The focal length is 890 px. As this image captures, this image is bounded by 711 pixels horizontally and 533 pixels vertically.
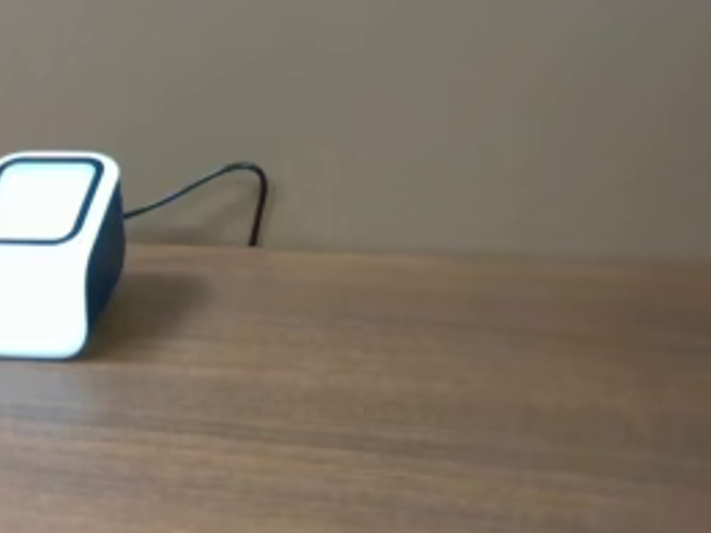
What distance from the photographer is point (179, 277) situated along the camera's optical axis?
592 millimetres

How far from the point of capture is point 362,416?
17.65 inches

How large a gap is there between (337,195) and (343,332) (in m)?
0.130

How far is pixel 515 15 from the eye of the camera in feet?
1.845

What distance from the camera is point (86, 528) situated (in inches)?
14.57

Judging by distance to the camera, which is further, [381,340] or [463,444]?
[381,340]

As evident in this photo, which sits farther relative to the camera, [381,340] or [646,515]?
[381,340]

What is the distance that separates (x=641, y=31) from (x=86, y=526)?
0.430 m

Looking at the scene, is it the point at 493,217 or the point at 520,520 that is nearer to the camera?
the point at 520,520

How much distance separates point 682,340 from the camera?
0.522 meters

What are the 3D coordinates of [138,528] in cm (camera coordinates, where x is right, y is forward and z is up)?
(-9.3, 37.1, -11.2)

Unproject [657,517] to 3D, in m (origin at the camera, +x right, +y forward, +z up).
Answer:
(0.126, 0.386, -0.106)

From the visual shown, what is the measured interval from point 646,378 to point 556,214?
0.162 m

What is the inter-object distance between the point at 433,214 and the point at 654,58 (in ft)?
0.555

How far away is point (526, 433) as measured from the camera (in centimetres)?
43.9

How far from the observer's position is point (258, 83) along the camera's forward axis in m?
0.594

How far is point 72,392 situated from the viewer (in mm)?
465

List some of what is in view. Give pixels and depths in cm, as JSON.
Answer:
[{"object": "white barcode scanner", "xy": [36, 255], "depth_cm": 48.1}]
